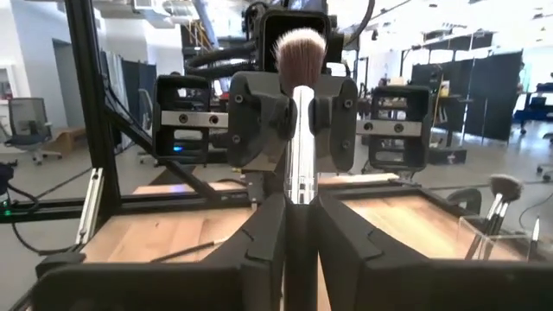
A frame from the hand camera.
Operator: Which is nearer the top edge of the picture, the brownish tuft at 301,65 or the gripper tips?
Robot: The brownish tuft at 301,65.
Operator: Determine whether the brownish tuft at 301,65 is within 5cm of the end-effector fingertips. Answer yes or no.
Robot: No.
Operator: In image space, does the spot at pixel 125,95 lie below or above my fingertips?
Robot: Above.
